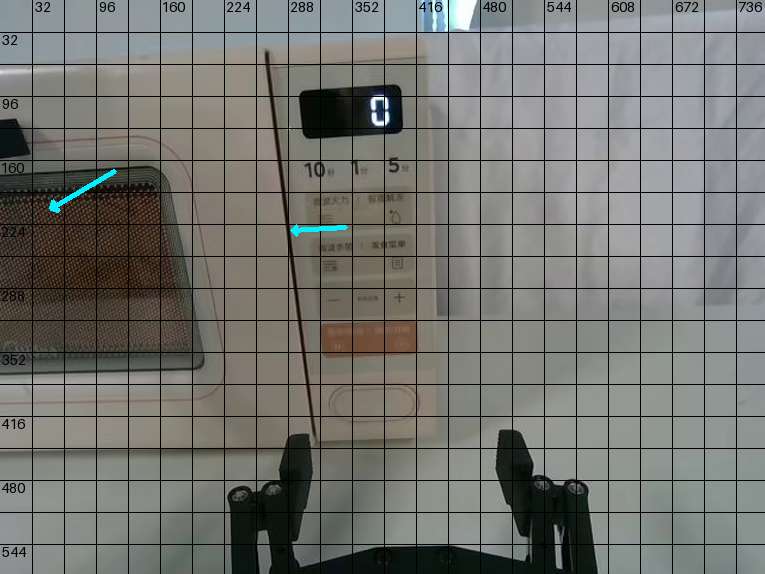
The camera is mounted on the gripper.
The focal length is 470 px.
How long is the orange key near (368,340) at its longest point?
5.8 centimetres.

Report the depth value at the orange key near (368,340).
28.7 centimetres.

